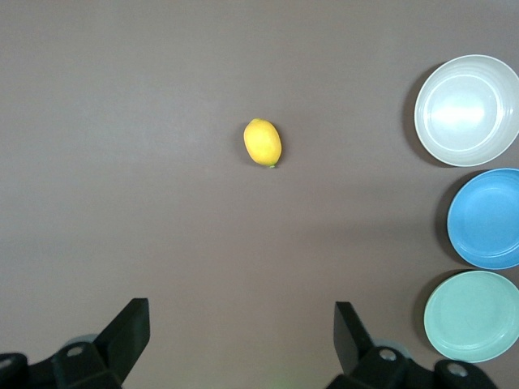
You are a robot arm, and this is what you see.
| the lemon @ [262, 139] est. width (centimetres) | 6 |
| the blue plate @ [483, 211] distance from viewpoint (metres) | 0.61 |
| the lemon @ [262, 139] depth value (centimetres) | 54 |
